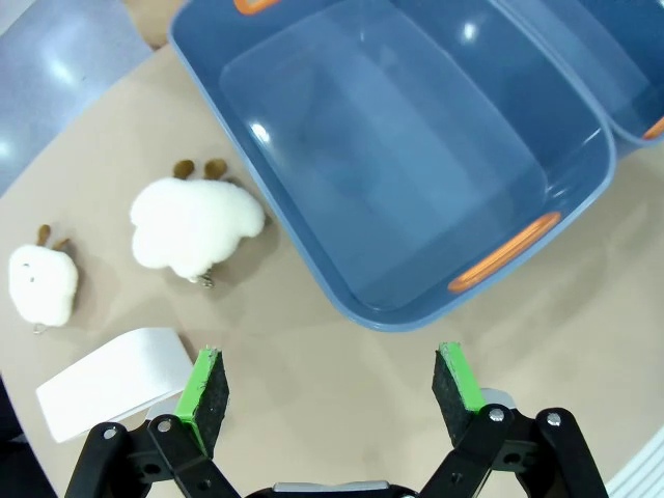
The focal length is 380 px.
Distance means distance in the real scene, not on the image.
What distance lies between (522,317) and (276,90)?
0.894 ft

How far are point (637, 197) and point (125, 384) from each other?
44.4cm

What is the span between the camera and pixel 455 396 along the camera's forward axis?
0.111 meters

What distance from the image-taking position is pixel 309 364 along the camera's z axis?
27.1 cm

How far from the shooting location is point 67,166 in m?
0.321

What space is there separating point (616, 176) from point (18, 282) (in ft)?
1.836

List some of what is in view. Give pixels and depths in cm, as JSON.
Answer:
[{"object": "blue basket", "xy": [394, 176], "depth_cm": 27.9}, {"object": "plush toy", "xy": [195, 224], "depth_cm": 24.6}, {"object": "digital clock", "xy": [109, 379], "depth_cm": 21.2}, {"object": "table", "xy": [342, 348], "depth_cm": 27.1}]

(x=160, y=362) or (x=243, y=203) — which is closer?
(x=160, y=362)

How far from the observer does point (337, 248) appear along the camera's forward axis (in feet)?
0.900

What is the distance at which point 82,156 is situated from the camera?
32.0 cm

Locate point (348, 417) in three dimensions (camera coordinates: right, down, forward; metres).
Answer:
(0.012, 0.122, 0.263)

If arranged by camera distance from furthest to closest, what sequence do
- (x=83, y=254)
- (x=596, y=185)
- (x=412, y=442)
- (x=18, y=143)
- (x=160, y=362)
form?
(x=18, y=143) > (x=83, y=254) > (x=412, y=442) > (x=160, y=362) > (x=596, y=185)

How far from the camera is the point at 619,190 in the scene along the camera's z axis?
26.6 cm

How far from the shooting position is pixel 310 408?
0.266 m

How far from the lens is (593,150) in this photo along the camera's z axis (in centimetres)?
19.4

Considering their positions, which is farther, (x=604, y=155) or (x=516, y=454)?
(x=604, y=155)

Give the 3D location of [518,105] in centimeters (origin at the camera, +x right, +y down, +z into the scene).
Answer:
(14.2, -11.3, 24.6)

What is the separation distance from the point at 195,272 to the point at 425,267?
0.167 meters
